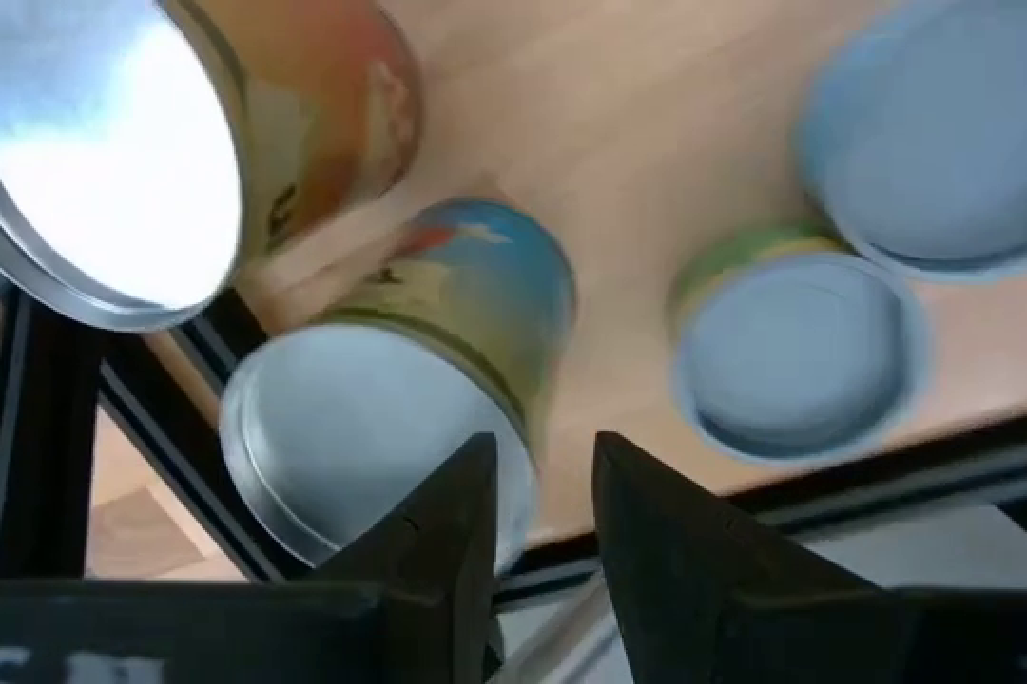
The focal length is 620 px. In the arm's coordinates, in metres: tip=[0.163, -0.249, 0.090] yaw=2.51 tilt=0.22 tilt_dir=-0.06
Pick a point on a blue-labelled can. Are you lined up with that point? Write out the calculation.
Blue-labelled can: at (385, 418)
Where the gripper would land: (548, 419)
Error right in the image ≈ -0.029 m
Error up in the image ≈ 0.005 m
Image right, in the arm's axes = (cos(yaw), sin(yaw)) = (cos(2.51), sin(2.51)) = (-0.807, 0.590)
Image up, in the arm's axes = (-sin(yaw), cos(yaw)) = (-0.590, -0.807)
Move = error right · image right + error up · image up = -0.029 · (-0.807, 0.590) + 0.005 · (-0.590, -0.807) = (0.020, -0.021) m
Target = tip + move = (0.163, -0.249) + (0.020, -0.021) = (0.183, -0.270) m
Distance to move = √(0.020² + (-0.021)²) = 0.029 m
Lined up (within 0.02 m)? 0.029 ≥ 0.02, so no
